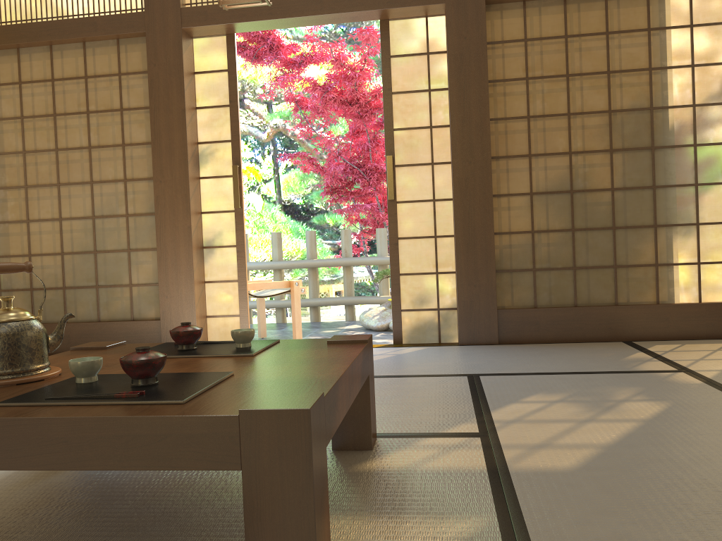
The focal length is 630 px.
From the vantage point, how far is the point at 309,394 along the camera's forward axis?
120 centimetres

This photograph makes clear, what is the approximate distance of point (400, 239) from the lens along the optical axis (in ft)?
14.2

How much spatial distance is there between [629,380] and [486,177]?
5.55 feet

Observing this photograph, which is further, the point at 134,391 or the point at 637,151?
the point at 637,151

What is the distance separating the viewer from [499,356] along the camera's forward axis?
141 inches

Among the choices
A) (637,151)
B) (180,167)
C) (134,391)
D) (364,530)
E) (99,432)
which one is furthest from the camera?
(180,167)

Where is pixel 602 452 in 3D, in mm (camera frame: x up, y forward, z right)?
(-539, 1848, 714)

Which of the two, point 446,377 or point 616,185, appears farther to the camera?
point 616,185

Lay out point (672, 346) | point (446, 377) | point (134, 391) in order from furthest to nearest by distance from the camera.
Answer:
point (672, 346), point (446, 377), point (134, 391)

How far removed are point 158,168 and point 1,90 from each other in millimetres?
1373

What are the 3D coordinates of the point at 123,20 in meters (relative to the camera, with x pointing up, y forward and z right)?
(1.73, 4.32, -1.64)

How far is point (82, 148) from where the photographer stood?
448 cm

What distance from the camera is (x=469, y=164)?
13.3 feet

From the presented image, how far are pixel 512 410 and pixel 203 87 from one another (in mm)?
3267

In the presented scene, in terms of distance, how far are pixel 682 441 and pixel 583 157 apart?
8.24ft

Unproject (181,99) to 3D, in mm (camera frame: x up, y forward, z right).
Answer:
(1171, 4281, -1229)

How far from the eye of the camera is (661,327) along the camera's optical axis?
3.97 meters

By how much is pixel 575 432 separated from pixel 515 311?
6.79 ft

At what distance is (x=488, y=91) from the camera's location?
402cm

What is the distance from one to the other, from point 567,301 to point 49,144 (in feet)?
12.4

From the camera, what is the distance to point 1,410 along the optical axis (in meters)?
1.23

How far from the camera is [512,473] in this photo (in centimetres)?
171

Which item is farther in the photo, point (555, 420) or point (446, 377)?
point (446, 377)
